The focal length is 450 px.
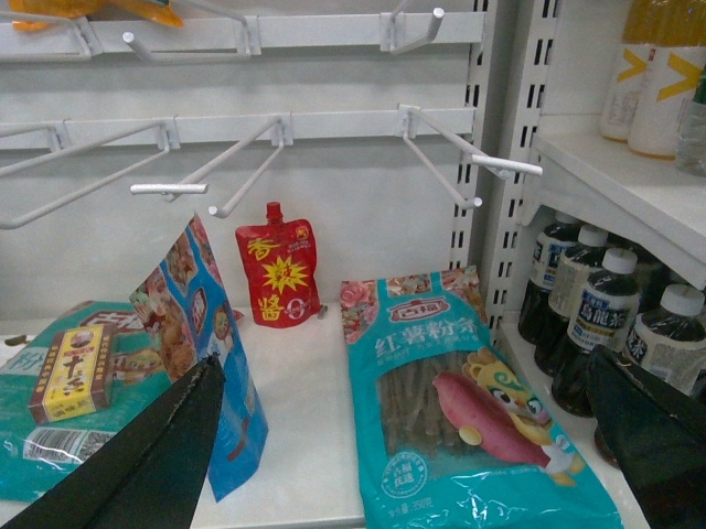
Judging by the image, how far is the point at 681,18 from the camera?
1.337ft

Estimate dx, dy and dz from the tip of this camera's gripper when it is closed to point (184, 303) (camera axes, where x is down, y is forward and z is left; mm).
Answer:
(0, 235, 143)

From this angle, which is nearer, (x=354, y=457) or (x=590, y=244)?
(x=354, y=457)

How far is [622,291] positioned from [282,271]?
39.7 cm

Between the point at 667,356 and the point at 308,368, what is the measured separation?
0.37m

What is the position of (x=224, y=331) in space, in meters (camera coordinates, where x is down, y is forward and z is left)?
(0.052, 0.403, 0.125)

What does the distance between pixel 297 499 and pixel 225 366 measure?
134 mm

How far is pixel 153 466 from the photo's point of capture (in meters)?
0.07

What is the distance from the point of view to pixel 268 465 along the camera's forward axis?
1.378ft

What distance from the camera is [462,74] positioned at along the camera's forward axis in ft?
1.73

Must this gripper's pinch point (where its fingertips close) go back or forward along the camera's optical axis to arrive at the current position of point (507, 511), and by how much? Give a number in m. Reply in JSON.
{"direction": "forward", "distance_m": 0.244}

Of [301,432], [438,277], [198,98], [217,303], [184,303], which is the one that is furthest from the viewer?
[438,277]

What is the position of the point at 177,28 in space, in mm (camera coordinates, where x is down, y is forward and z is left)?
(-254, 453, 190)

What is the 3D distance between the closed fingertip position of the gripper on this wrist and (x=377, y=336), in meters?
0.45

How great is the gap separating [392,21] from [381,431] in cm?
42.1

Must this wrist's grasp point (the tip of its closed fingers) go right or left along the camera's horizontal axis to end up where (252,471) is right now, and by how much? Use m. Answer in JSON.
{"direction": "left", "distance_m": 0.110}

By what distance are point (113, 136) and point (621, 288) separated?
0.58 meters

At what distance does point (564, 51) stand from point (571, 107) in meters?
0.07

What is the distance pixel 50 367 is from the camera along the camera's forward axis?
433 millimetres

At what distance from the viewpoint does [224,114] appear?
520 mm

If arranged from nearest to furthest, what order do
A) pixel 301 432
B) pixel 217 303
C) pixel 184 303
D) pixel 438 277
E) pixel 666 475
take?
pixel 666 475
pixel 184 303
pixel 217 303
pixel 301 432
pixel 438 277

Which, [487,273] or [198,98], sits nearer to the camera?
[198,98]

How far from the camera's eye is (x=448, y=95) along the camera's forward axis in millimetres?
536

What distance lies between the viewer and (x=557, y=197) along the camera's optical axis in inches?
19.87

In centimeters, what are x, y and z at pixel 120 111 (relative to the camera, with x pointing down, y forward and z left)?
(-18.9, 50.9, 27.8)

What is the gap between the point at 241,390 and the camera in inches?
16.15

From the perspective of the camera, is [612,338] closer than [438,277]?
Yes
